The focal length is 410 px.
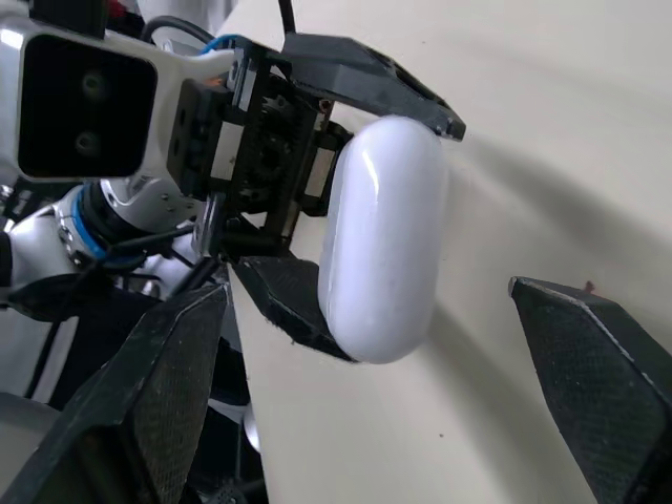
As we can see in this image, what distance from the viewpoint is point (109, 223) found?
282 mm

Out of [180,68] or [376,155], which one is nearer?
[376,155]

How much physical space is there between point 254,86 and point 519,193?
10.8 cm

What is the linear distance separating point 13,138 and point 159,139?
4.4cm

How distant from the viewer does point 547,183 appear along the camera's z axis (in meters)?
0.155

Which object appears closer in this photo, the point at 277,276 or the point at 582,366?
the point at 582,366

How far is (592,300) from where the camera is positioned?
0.249ft

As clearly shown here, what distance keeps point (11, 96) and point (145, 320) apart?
91 mm

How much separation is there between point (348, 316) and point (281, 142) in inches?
3.94

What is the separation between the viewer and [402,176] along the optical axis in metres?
0.077

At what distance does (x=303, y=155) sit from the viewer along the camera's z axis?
0.541 feet

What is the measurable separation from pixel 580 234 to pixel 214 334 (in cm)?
12.3

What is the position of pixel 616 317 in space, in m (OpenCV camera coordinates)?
(0.048, 0.011, 0.071)

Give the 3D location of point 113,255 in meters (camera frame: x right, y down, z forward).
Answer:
(-0.163, 0.002, 0.296)

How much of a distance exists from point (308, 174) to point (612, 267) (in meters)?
0.114

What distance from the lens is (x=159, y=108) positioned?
0.479 ft

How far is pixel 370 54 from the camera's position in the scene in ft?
0.353

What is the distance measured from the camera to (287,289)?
11.8 centimetres

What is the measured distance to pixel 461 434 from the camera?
14.3 cm

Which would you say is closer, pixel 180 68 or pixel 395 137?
pixel 395 137

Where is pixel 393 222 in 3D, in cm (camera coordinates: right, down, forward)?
(1.0, -0.6, 7.7)
